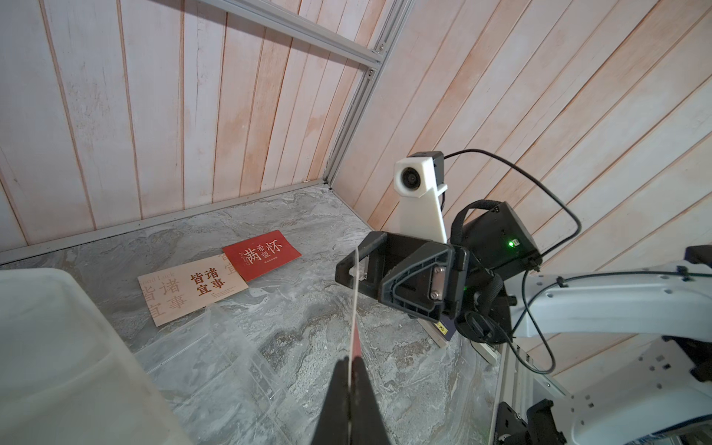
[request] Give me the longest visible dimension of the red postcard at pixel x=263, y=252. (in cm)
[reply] It comes to about 12.5cm.
